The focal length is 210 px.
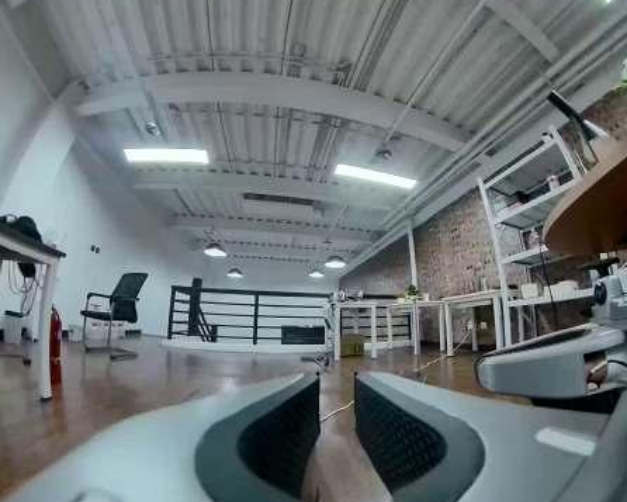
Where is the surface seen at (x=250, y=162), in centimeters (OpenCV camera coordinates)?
(-106.7, -150.4, 347.4)

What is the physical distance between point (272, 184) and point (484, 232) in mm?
3540

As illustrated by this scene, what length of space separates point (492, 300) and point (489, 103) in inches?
96.77

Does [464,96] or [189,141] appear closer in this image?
[464,96]

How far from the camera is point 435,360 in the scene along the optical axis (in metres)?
2.011

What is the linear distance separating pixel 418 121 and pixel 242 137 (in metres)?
2.413

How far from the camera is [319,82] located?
2089 mm

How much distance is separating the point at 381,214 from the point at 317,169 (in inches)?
83.81

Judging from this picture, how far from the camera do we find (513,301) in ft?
4.682

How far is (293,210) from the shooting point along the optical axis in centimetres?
431.2

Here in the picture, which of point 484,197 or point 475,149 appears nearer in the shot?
point 484,197

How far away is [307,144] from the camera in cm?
309.3

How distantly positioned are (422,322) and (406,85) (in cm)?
385.2

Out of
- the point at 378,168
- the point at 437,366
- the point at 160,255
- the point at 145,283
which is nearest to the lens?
the point at 437,366

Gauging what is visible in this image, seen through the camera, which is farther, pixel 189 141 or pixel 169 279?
pixel 169 279

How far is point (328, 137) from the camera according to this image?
294.1cm

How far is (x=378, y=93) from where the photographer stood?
219.3cm

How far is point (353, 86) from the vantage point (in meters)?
2.148

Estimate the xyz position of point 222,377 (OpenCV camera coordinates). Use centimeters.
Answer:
(-79.1, 105.1, 156.5)

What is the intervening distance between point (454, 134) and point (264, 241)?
543.4cm

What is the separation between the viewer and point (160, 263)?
15.668ft

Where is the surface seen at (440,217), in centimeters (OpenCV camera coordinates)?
(227.8, -65.0, 343.8)

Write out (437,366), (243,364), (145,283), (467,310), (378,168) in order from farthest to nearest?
(145,283) → (378,168) → (467,310) → (243,364) → (437,366)
